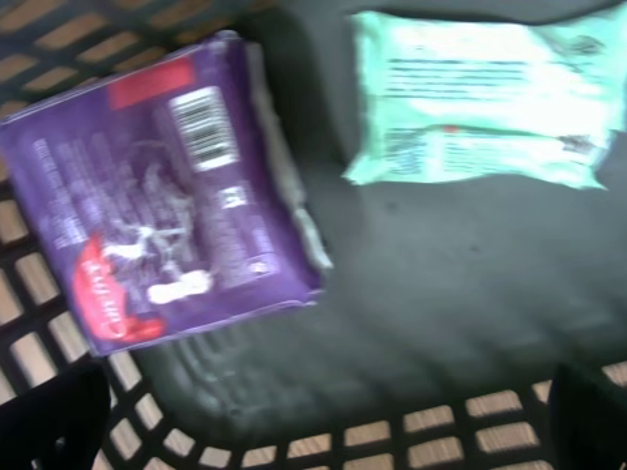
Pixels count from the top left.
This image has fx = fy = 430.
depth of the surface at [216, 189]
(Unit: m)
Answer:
0.186 m
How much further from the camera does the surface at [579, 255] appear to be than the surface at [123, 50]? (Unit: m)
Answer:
0.032 m
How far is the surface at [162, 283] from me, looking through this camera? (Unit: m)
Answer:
0.199 m
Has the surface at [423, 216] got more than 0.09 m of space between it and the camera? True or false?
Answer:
true
